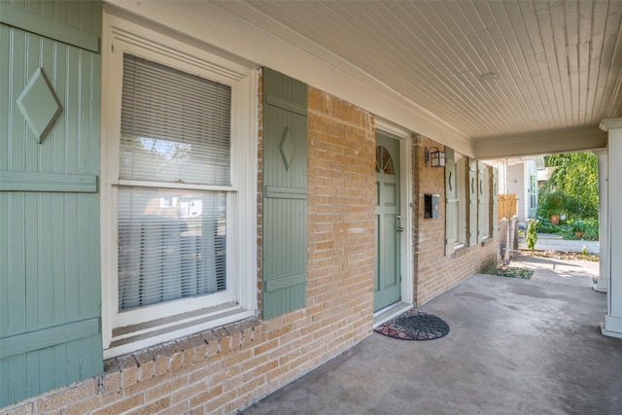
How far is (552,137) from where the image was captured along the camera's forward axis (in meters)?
5.46

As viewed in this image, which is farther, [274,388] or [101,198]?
[274,388]

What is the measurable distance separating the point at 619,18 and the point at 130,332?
145 inches

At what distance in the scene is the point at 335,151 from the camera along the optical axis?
2.87 m

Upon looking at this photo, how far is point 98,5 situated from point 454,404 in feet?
10.3

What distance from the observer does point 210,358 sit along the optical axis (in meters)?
1.95

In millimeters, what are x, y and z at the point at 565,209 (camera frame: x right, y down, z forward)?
(12915, 99, 16359)

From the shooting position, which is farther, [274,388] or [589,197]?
[589,197]

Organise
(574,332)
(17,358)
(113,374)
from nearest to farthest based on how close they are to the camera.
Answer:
(17,358), (113,374), (574,332)

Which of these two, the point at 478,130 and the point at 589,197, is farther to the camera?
the point at 589,197

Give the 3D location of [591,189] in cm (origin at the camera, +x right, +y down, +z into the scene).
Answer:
(1381, -91, 1585)

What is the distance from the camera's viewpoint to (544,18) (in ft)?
7.14

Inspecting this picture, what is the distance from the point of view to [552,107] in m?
4.14

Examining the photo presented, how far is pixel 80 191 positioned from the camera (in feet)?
4.80

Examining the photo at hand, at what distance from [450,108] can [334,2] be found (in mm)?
2730

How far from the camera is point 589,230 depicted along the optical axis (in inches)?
522

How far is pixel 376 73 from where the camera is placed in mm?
3102

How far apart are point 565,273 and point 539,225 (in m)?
10.6

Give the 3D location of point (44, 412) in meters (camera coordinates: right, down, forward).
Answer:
(-1.16, 0.89, 1.39)

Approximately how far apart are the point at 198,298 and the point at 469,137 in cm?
562

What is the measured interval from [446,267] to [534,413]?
122 inches

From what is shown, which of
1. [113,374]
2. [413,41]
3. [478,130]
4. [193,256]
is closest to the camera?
[113,374]

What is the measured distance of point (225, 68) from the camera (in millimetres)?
2164
